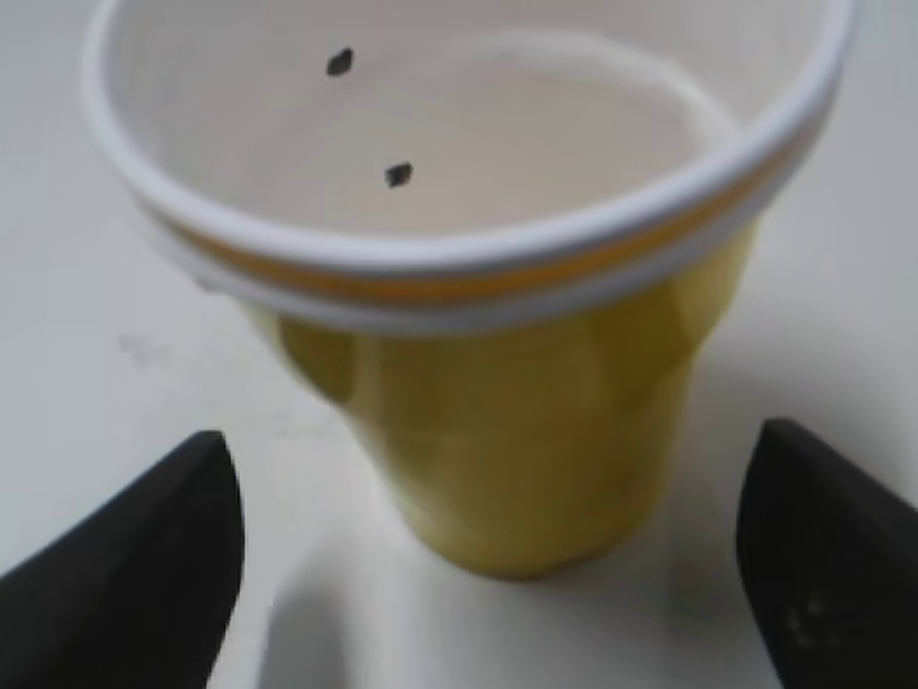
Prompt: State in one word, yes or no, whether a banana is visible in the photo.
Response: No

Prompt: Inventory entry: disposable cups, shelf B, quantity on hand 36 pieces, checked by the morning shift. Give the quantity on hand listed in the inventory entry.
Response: 36 pieces

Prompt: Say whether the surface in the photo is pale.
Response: Yes, it is

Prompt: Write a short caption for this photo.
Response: Cup between two dark gripper fingers

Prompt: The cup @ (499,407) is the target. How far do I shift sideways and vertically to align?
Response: Right by 0.0 cm; up by 3.2 cm.

